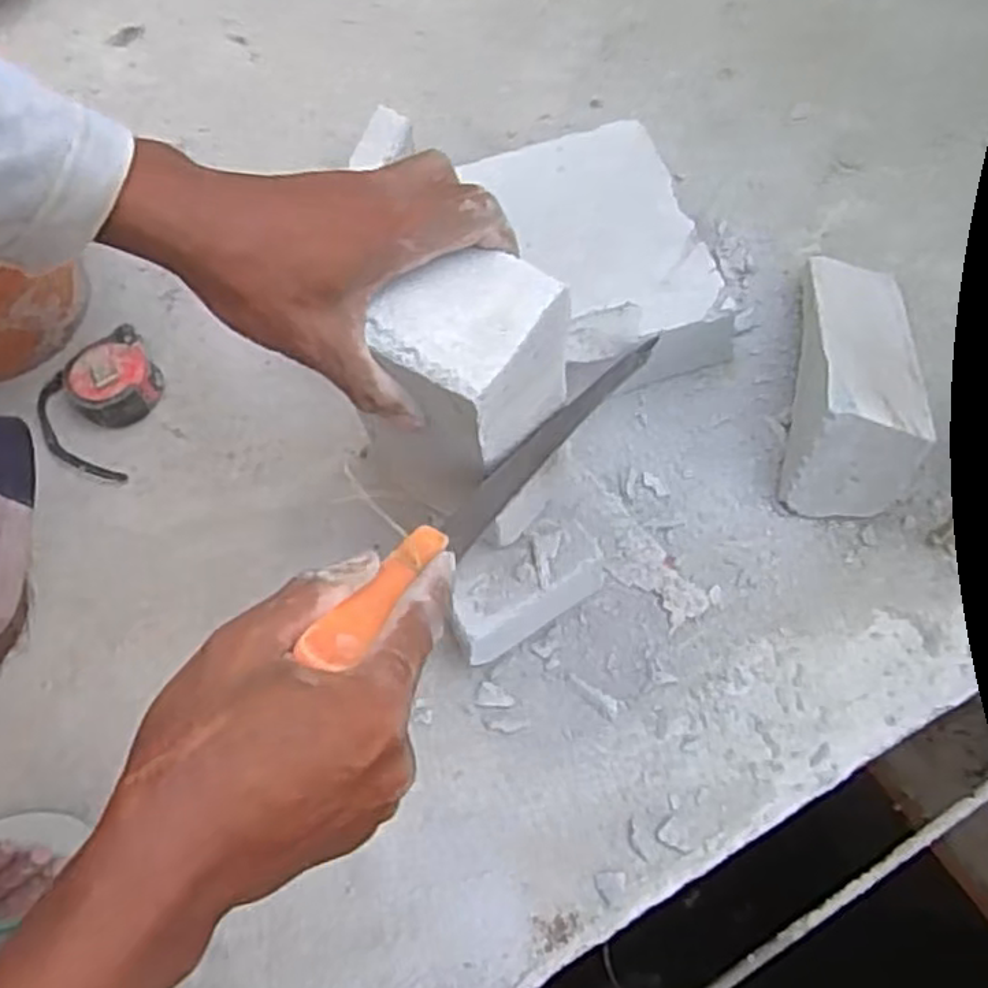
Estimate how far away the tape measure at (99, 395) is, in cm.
68.1
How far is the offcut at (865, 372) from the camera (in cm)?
63.3
